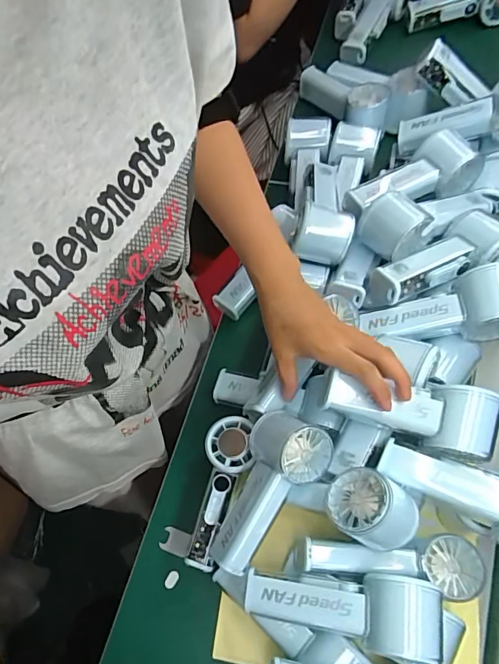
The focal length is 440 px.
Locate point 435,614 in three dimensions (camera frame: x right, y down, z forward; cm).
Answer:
(14.3, 22.0, 32.6)

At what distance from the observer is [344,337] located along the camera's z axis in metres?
0.39

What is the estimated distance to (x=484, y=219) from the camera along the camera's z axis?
52.0cm

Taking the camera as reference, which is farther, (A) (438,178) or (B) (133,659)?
(A) (438,178)

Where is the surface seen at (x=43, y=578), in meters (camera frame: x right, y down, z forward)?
(-0.536, 0.642, 0.984)

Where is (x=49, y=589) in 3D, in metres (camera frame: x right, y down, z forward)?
(-0.513, 0.662, 0.969)

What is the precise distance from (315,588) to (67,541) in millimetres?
959

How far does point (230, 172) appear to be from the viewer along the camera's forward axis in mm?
417

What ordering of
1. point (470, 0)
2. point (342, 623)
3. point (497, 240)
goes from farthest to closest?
point (470, 0), point (497, 240), point (342, 623)

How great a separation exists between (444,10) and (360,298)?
555mm

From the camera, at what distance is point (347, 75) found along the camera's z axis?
70.3 cm

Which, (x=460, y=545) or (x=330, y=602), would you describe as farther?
(x=460, y=545)

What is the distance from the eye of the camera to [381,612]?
329 millimetres

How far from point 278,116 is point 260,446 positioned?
0.80m

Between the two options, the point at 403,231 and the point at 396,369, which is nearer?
the point at 396,369

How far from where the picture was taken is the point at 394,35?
0.83 meters

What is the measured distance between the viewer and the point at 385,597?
0.34 meters

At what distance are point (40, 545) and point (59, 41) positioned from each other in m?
1.20

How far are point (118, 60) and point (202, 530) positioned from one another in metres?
0.37

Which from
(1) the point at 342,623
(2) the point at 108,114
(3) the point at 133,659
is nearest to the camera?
(2) the point at 108,114

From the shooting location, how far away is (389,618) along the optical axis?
1.066 feet

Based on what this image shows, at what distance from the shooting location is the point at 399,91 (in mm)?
681

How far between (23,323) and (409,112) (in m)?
0.66
